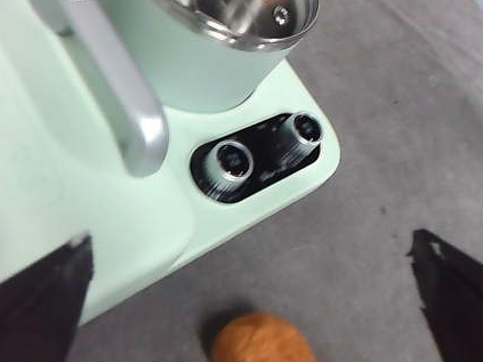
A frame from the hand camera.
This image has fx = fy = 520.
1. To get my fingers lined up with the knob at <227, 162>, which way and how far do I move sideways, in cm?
1.9 cm to the left
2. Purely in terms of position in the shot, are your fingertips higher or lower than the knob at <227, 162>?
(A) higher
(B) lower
(B)
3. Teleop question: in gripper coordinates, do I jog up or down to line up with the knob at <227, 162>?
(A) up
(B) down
(B)
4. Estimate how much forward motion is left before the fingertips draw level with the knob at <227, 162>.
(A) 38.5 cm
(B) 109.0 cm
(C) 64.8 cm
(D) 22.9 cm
(D)
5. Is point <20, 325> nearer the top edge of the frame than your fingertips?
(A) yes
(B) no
(B)
